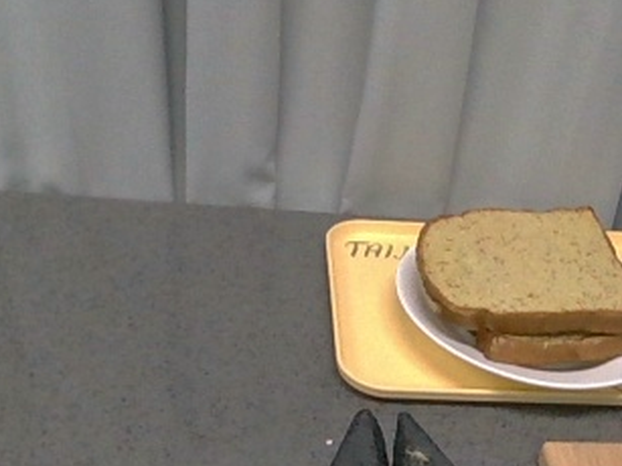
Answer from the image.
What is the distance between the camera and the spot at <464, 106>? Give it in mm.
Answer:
Depth: 704 millimeters.
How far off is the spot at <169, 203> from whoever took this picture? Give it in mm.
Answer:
Roughly 753 millimeters from the viewpoint.
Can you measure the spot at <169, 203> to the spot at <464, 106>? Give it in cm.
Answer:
Estimated: 28.0 centimeters.
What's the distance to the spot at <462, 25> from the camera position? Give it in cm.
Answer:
Roughly 65.3 centimeters.
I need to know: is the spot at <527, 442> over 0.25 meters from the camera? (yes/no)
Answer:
Yes.
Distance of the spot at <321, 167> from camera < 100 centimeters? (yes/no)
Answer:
Yes.
